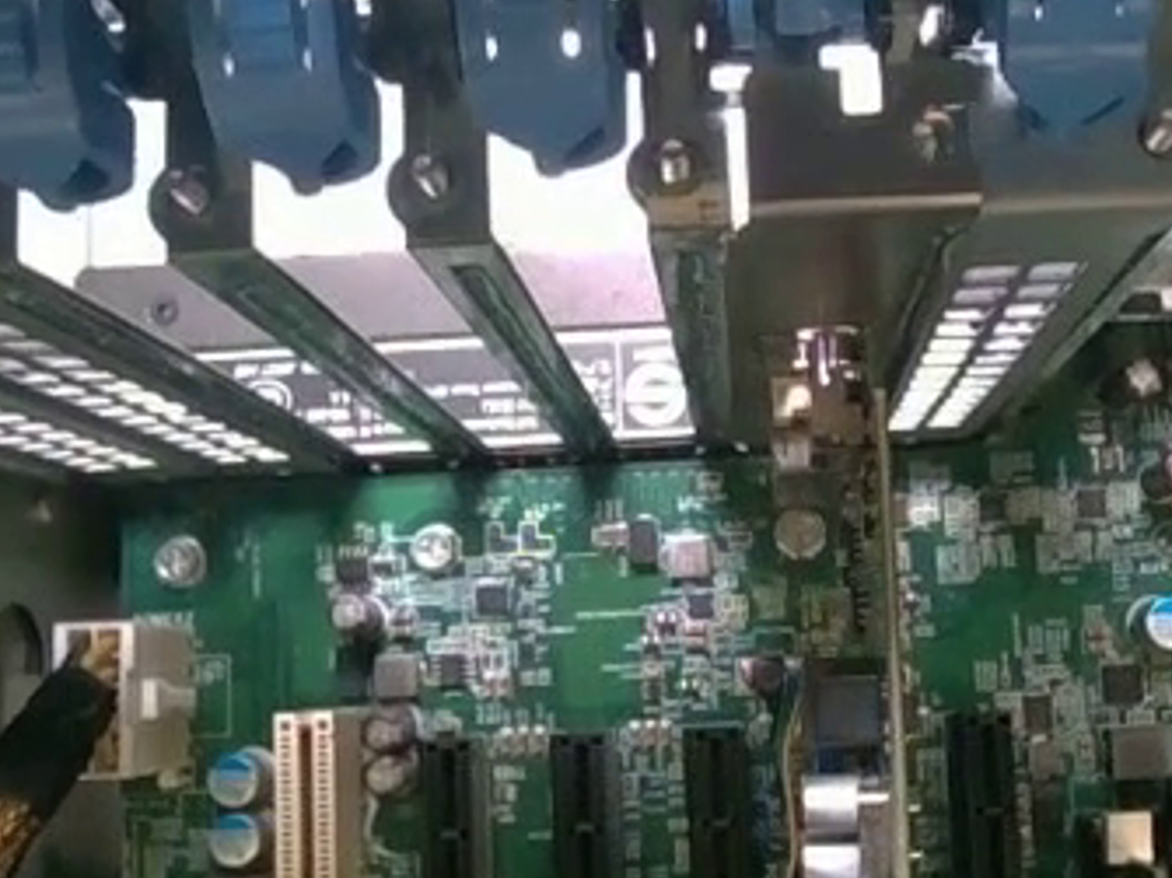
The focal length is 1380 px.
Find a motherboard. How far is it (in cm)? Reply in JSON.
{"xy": [617, 606], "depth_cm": 22.0}
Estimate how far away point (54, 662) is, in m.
0.198
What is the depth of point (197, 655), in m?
0.219
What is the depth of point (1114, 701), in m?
0.215
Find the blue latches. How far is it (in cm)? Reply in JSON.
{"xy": [547, 29], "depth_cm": 10.3}
